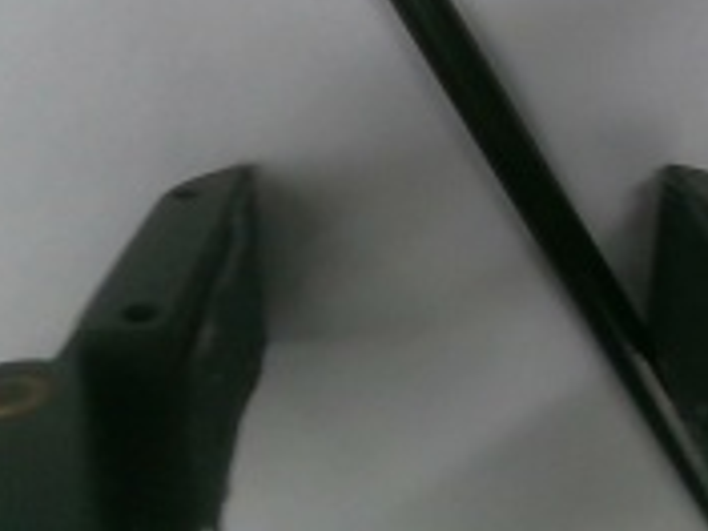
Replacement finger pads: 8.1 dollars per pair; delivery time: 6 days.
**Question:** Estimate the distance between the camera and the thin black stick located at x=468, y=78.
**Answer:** 97 mm

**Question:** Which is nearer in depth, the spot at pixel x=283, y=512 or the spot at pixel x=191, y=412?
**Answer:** the spot at pixel x=191, y=412

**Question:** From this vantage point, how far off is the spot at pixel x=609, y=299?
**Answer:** 106 mm

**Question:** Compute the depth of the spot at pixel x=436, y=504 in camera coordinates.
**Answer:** 116 mm

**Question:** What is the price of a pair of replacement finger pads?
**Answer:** A pair of replacement finger pads costs 8.1 dollars.

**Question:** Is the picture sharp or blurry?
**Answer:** The picture is rather blurry, with soft edges and little fine detail.

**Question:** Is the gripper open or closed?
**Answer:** It is open.

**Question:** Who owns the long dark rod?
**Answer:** Can't tell from the photo.

